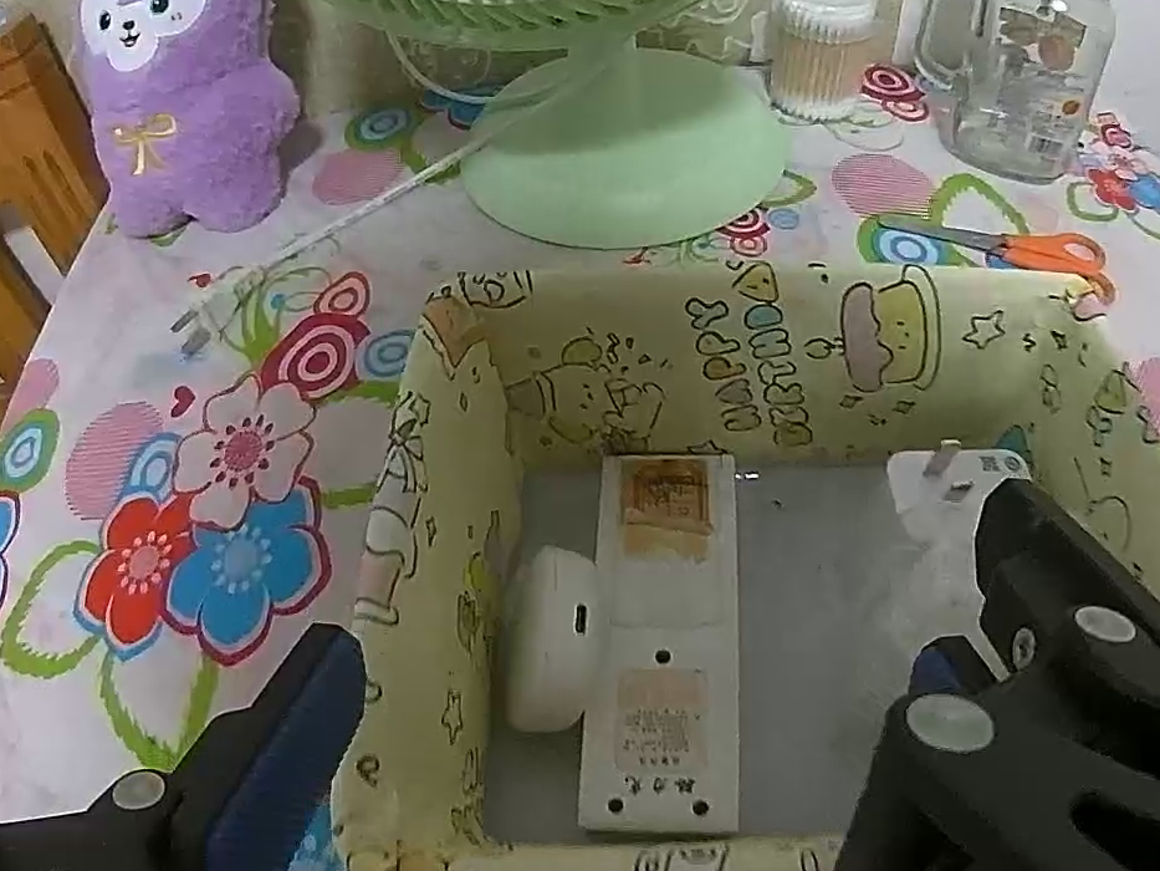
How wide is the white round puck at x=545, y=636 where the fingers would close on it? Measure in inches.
1.1 inches
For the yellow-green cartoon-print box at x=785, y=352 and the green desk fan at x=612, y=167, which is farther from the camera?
The green desk fan
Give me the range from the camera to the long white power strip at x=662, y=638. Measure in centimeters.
21.5 centimeters
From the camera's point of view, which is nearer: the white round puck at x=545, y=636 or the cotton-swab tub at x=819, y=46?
The white round puck
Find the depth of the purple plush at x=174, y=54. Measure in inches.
12.1 inches
